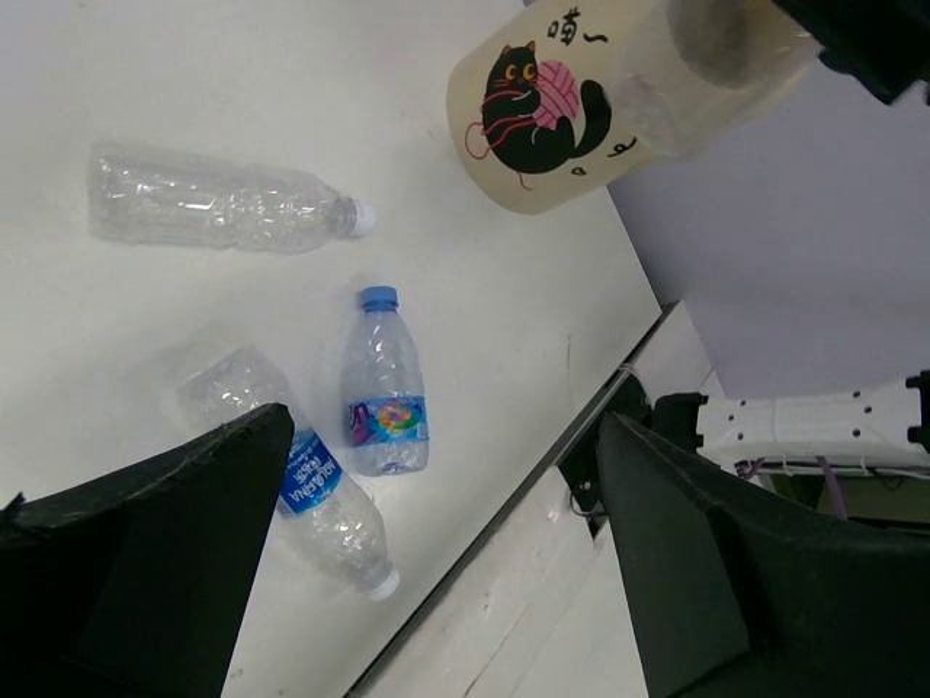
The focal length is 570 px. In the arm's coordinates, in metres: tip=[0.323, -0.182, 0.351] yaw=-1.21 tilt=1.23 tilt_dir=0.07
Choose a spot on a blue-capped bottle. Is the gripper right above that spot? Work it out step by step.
Blue-capped bottle: at (382, 381)
Going straight down, the gripper lands at: (163, 463)
Offset right in the picture ≈ 0.149 m
Offset up in the picture ≈ 0.071 m
Picture right, in the arm's axes = (cos(yaw), sin(yaw)) = (cos(-1.21), sin(-1.21)) = (0.353, -0.936)
Picture up, in the arm's axes = (-sin(yaw), cos(yaw)) = (0.936, 0.353)
Move = offset right × picture right + offset up × picture up = 0.149 × (0.353, -0.936) + 0.071 × (0.936, 0.353) = (0.119, -0.114) m
Target = tip + move = (0.323, -0.182) + (0.119, -0.114) = (0.442, -0.296) m
Distance to move = √(0.119² + (-0.114)²) = 0.165 m
Lined up (within 0.02 m)? 0.165 ≥ 0.02, so no
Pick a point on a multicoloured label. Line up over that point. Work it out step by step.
Multicoloured label: at (382, 420)
Going straight down, the gripper lands at: (163, 463)
Offset right in the picture ≈ 0.146 m
Offset up in the picture ≈ 0.038 m
Picture right, in the arm's axes = (cos(yaw), sin(yaw)) = (cos(-1.21), sin(-1.21)) = (0.353, -0.936)
Picture up, in the arm's axes = (-sin(yaw), cos(yaw)) = (0.936, 0.353)
Move = offset right × picture right + offset up × picture up = 0.146 × (0.353, -0.936) + 0.038 × (0.936, 0.353) = (0.087, -0.123) m
Target = tip + move = (0.323, -0.182) + (0.087, -0.123) = (0.410, -0.305) m
Distance to move = √(0.087² + (-0.123)²) = 0.151 m
Lined up to begin with (within 0.02 m)? 0.151 ≥ 0.02, so no
